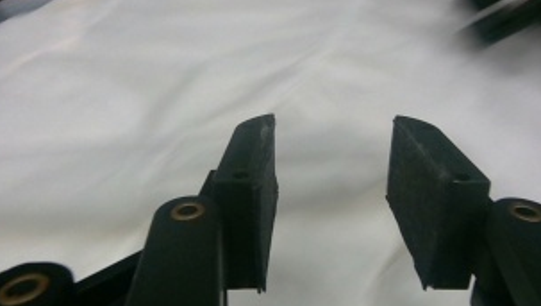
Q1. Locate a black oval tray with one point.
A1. not visible

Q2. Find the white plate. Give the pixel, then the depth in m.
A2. not in view

Q3. Do you have the cloth in sight? Answer yes or no.
A3. yes

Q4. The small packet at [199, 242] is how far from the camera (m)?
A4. not in frame

